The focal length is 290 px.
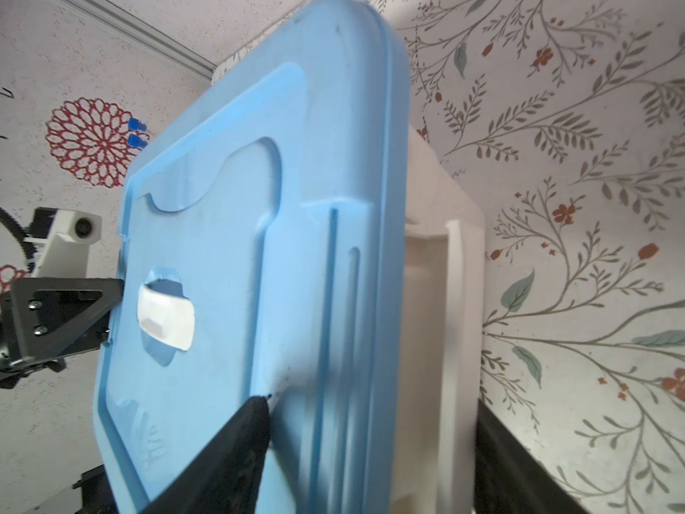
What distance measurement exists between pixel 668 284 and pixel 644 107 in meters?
0.101

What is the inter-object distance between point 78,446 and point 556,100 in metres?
0.988

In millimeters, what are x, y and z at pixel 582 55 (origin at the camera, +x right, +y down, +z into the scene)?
(167, -131, 183)

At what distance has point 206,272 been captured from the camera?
14.2 cm

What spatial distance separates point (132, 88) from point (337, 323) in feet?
2.773

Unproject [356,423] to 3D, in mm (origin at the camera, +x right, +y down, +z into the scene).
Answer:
(4, 37, 69)

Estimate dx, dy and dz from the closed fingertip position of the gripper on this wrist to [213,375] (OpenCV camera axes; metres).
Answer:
(-0.061, -0.001, 0.033)

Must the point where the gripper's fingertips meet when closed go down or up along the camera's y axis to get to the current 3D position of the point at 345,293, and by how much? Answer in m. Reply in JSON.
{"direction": "up", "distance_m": 0.040}

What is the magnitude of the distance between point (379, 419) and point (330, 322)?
0.083 feet

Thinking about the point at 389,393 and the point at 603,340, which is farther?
the point at 603,340

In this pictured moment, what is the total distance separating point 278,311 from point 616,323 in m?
0.199

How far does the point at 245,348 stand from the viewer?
0.110 metres

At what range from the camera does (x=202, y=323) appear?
141mm

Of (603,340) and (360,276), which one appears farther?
(603,340)

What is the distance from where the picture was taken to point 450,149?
24.8 centimetres

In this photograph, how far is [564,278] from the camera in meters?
0.181

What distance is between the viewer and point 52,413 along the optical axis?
0.636m

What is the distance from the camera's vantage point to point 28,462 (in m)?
0.627

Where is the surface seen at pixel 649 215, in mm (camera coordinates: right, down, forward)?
(181, -23, 154)

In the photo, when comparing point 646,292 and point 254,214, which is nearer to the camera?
point 254,214

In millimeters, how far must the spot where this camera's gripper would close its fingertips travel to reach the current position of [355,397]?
31

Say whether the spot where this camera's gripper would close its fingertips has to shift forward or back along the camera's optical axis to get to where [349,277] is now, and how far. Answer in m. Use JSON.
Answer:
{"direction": "back", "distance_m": 0.021}

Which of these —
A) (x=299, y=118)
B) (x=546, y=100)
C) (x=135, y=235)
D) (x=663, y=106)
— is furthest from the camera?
(x=135, y=235)

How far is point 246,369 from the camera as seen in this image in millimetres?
109

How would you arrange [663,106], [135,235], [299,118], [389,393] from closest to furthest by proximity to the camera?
[389,393]
[299,118]
[663,106]
[135,235]

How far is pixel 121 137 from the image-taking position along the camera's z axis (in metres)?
0.673

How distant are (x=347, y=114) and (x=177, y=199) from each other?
0.152 m
